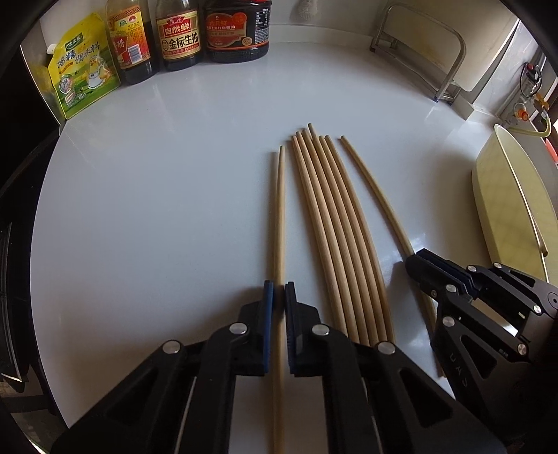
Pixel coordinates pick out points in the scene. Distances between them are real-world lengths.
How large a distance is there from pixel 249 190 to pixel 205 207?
34mm

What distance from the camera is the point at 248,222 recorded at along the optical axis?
0.145 meters

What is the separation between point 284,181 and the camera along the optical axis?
156mm

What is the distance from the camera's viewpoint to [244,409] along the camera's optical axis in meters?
0.099

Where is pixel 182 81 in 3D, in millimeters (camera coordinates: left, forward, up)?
(130, 213, 205)

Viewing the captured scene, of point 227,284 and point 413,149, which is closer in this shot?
point 227,284

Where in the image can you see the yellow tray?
(505, 210)

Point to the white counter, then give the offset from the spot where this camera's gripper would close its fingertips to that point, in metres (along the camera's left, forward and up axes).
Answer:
[157,210], offset (0.091, 0.012, 0.053)

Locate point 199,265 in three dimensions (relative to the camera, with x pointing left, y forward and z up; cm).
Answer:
(5.1, 13.1, -2.0)

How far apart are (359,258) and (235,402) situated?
124mm

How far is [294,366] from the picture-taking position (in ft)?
0.217

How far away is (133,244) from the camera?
0.131m

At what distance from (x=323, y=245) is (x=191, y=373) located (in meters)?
0.107

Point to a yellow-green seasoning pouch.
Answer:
(83,66)

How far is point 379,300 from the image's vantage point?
0.415 ft

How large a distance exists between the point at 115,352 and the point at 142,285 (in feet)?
0.189

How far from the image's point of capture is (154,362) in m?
0.055

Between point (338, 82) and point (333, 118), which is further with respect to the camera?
point (338, 82)

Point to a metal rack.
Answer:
[435, 51]

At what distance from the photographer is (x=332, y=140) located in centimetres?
18.2
